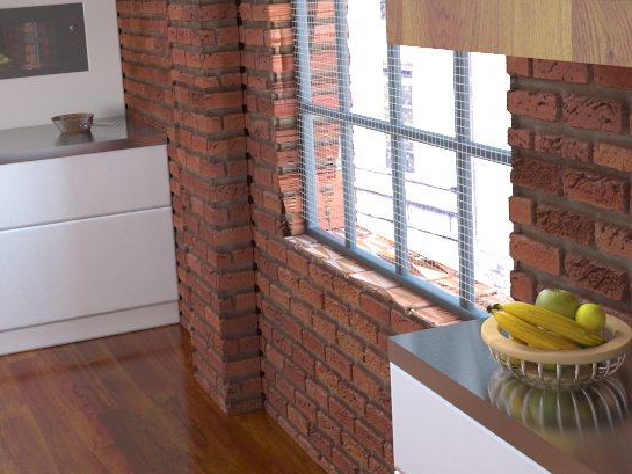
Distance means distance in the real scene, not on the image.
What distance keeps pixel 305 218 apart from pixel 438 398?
1557 millimetres

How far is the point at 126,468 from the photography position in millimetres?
3288

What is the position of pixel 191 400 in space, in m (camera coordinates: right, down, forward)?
(-0.46, 0.60, 3.78)

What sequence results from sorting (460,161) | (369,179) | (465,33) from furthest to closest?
(369,179)
(460,161)
(465,33)

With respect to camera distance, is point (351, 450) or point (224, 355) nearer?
point (351, 450)

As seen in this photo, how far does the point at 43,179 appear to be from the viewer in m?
4.16

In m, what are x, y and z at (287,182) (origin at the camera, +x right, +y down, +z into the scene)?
(-0.09, -0.17, 3.22)

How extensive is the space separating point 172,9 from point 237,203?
73 centimetres

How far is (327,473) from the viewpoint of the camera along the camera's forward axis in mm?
3229

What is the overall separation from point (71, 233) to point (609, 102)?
2.93 metres

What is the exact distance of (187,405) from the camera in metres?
3.74

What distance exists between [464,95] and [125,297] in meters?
2.46

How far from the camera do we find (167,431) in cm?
354

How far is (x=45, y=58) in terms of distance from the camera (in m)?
4.75

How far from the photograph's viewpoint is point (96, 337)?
443 centimetres

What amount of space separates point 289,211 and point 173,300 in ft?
4.71

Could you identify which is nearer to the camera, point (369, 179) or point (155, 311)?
point (155, 311)

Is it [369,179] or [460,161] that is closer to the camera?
[460,161]

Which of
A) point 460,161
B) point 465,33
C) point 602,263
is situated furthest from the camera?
point 460,161

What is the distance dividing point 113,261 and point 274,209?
132 centimetres

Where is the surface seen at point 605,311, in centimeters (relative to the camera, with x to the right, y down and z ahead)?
(51, 13, 187)

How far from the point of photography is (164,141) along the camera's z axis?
14.2ft

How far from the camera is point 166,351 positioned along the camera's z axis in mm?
4256
